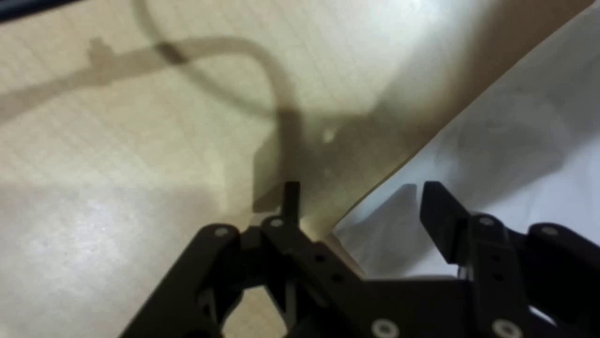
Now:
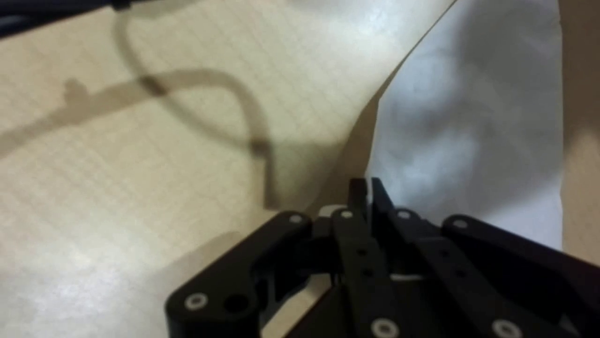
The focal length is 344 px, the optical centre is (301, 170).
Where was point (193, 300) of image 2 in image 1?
on the gripper
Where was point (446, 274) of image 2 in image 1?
on the gripper
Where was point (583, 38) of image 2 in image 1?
out of view
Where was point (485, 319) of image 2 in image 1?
on the gripper
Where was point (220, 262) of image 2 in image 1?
on the gripper
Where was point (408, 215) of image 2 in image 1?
on the gripper
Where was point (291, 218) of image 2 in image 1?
on the gripper
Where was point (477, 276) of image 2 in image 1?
on the gripper
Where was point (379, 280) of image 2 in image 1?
on the gripper
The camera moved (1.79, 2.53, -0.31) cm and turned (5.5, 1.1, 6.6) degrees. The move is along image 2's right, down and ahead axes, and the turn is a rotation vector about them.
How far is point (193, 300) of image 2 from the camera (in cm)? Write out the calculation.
In image 1: it moves with the camera, so can't triangulate
Depth by eye ~ 8.7 cm
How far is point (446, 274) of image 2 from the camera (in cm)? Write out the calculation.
In image 1: it moves with the camera, so can't triangulate
Depth by eye ~ 8.9 cm
